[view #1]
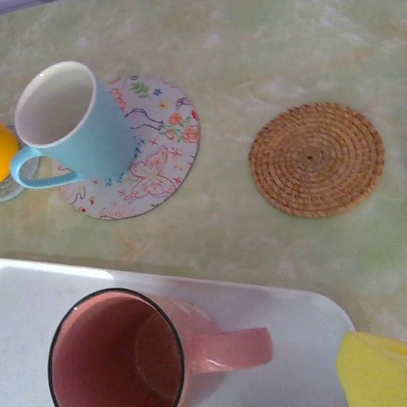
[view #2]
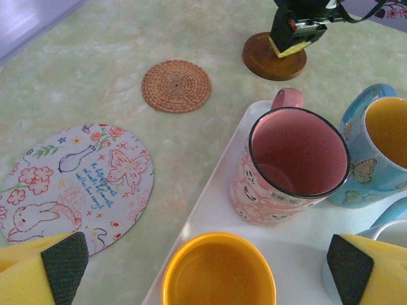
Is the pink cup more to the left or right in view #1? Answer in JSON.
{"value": "left"}
